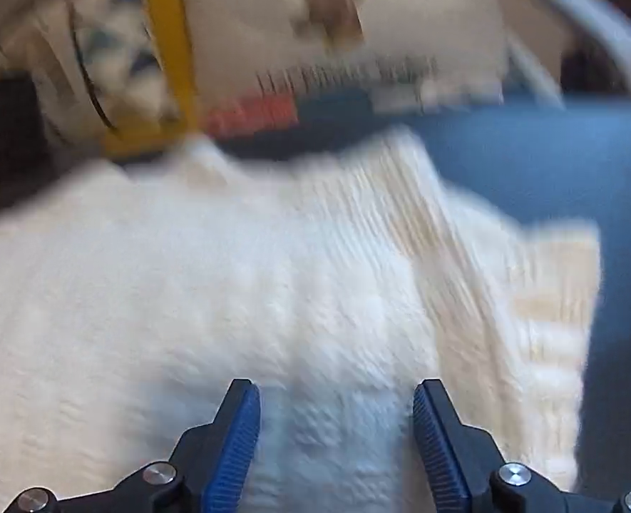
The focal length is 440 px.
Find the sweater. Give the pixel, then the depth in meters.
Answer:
[175,315], 0.154 meters

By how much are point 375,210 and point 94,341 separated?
12.3cm

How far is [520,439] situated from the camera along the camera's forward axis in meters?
0.098

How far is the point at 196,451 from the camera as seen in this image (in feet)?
0.281

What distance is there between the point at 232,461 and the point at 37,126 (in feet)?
2.707

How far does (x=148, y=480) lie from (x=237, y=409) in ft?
0.108

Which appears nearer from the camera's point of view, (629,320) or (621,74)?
(629,320)

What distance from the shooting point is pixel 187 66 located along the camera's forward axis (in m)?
0.724

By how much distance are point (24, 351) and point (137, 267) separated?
65mm

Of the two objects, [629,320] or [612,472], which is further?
[629,320]

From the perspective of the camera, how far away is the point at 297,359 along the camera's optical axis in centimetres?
13.0

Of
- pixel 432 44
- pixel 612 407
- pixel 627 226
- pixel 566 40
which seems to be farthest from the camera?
pixel 566 40

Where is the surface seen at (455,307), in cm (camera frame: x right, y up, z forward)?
(4.4, -1.6, 13.1)

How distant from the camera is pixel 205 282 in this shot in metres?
0.163

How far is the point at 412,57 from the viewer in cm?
59.4

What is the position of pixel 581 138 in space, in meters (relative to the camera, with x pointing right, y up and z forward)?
(0.156, 0.071, 0.218)

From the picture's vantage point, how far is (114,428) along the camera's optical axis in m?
0.127

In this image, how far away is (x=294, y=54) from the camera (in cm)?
60.8
